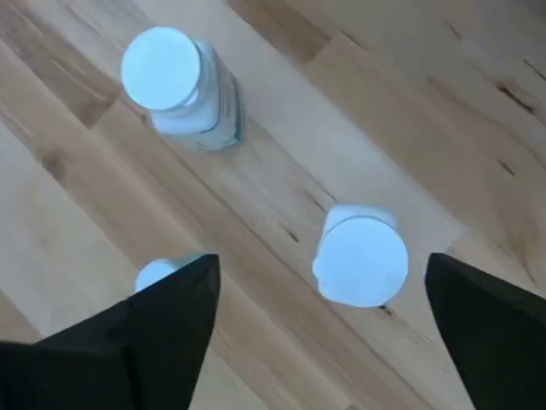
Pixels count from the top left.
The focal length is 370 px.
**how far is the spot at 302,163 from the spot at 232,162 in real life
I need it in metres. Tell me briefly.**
Between the spot at 232,162 and the spot at 302,163, the distance is 0.05 m.

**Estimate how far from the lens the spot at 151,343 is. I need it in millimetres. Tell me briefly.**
The range from the camera to the spot at 151,343 is 65 mm.

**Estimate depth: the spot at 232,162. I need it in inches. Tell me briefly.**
The camera is separated from the spot at 232,162 by 10 in.

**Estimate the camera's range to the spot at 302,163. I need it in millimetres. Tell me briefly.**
The depth of the spot at 302,163 is 247 mm.

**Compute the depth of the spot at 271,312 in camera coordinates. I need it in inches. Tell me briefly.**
The spot at 271,312 lies at roughly 10 in from the camera.

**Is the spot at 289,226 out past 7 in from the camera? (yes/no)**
yes

